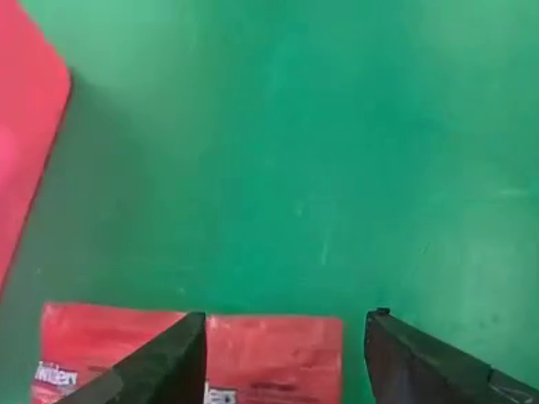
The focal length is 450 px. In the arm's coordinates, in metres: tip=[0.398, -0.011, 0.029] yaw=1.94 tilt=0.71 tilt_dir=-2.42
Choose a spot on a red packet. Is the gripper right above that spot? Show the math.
Red packet: at (270, 393)
Going straight down, the gripper lands at: (307, 342)
Gap right in the picture ≈ -0.012 m
Gap up in the picture ≈ -0.015 m
Picture right, in the arm's axes = (cos(yaw), sin(yaw)) = (cos(1.94), sin(1.94)) = (-0.361, 0.933)
Picture up, in the arm's axes = (-sin(yaw), cos(yaw)) = (-0.933, -0.361)
Move = gap right × picture right + gap up × picture up = -0.012 × (-0.361, 0.933) + (-0.015) × (-0.933, -0.361) = (0.018, -0.006) m
New position = tip + move = (0.398, -0.011) + (0.018, -0.006) = (0.416, -0.017) m
Length of the move = √(0.018² + (-0.006)²) = 0.019 m
Lined up (within 0.02 m)? 0.019 < 0.02, so yes
